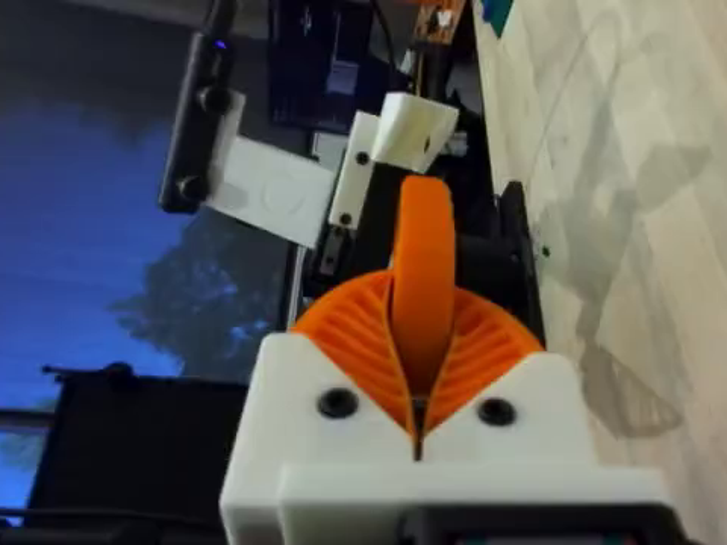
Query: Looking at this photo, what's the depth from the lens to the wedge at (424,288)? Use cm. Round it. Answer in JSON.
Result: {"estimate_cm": 14}
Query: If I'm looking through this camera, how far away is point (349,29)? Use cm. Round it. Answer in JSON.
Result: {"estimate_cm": 201}
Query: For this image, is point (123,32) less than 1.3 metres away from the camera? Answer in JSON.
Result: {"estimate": false}
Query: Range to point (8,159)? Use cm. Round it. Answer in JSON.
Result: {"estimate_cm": 273}
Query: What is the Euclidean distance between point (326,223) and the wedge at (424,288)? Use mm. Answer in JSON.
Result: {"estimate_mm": 237}
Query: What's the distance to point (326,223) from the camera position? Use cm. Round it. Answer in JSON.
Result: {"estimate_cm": 37}
